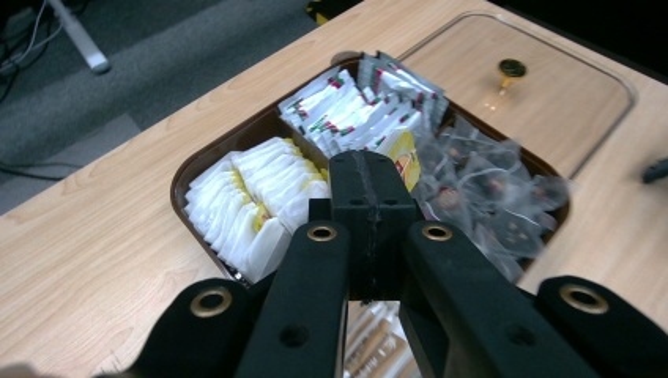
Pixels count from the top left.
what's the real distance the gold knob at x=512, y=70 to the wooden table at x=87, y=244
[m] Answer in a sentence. The distance from the gold knob at x=512, y=70 to the wooden table at x=87, y=244 is 0.486 metres.
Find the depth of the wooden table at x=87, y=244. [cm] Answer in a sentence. The range from the camera to the wooden table at x=87, y=244 is 32.1 centimetres.
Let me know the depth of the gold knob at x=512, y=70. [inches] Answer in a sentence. Seen from the camera, the gold knob at x=512, y=70 lies at a depth of 15.4 inches.
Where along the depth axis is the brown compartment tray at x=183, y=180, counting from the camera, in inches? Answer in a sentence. Relative to the camera, the brown compartment tray at x=183, y=180 sits at a depth of 11.6 inches.
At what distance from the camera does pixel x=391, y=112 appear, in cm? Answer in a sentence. Looking through the camera, pixel x=391, y=112 is about 32.1 centimetres away.
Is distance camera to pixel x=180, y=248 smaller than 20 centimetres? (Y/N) N
